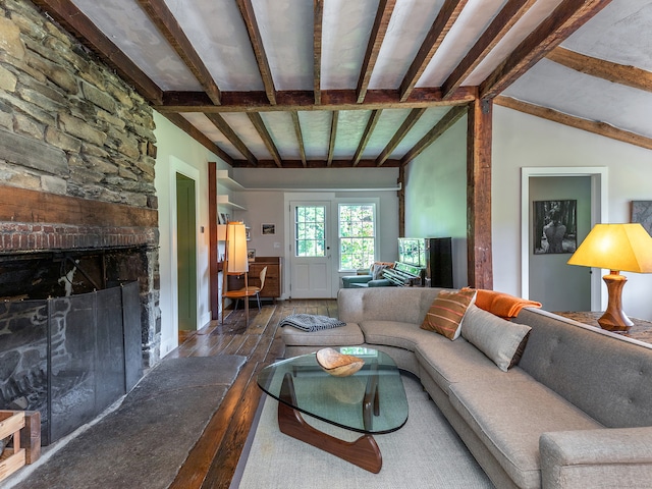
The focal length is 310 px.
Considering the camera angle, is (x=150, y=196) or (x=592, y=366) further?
(x=150, y=196)

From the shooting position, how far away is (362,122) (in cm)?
422

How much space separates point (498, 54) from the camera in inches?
103

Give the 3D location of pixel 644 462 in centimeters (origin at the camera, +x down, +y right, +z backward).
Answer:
(76, 111, -110)

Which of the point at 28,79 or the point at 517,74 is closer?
the point at 28,79

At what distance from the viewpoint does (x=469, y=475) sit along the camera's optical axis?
65.6 inches

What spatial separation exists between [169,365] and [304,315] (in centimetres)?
141

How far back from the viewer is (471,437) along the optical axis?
166cm

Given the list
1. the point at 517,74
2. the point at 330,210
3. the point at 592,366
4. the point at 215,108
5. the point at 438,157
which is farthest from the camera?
the point at 330,210

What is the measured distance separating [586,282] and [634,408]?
3746 mm

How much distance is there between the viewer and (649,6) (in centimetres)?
199

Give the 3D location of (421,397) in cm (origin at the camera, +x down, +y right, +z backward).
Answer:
(120, 75, -246)

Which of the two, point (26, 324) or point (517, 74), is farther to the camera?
point (517, 74)

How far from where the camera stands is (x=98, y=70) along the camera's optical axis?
7.88 feet

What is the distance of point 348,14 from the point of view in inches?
82.7

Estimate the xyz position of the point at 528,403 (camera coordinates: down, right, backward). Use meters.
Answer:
(0.82, 1.03, -1.61)

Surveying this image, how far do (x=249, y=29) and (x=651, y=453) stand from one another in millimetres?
2893

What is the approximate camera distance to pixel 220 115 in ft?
12.7

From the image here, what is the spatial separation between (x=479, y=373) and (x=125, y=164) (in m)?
3.19

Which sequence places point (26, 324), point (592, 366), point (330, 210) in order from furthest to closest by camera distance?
point (330, 210) > point (26, 324) > point (592, 366)

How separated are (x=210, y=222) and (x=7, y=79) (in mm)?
3180

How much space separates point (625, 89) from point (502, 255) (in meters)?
1.78

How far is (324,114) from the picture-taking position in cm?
393
